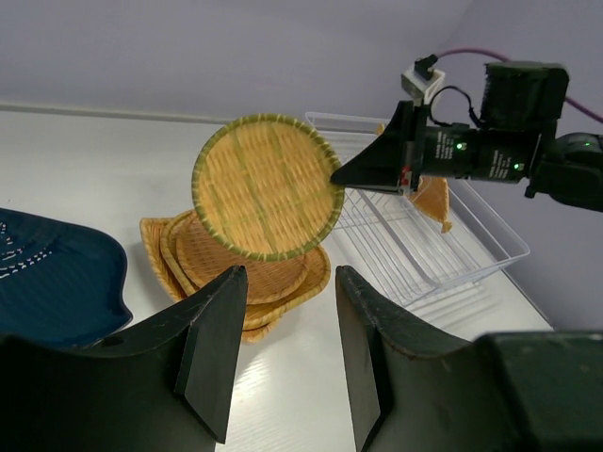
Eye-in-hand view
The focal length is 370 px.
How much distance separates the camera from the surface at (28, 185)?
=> 48.4 cm
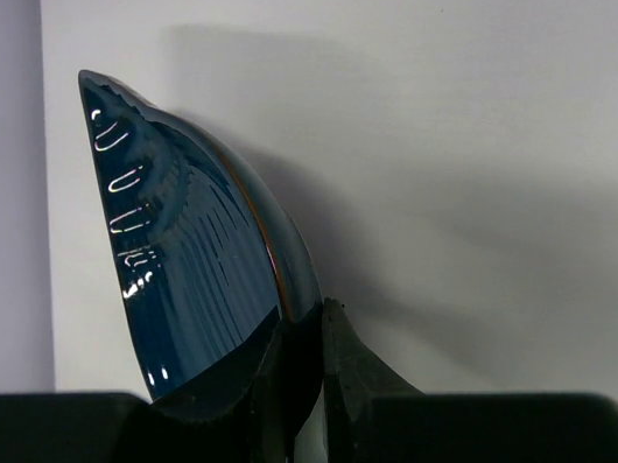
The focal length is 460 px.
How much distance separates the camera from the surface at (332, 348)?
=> 10.1 cm
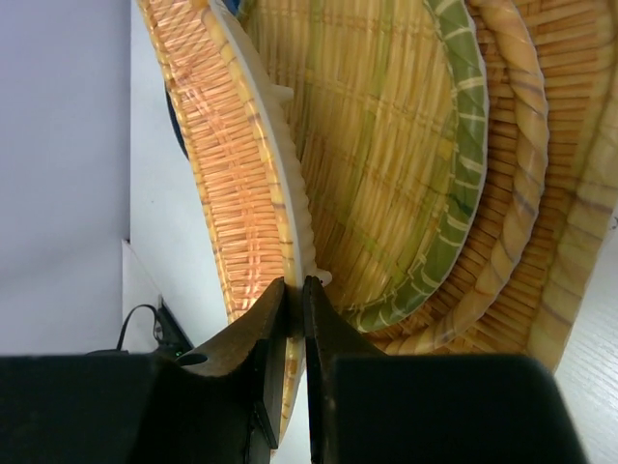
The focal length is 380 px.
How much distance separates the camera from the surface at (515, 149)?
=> 11.8 cm
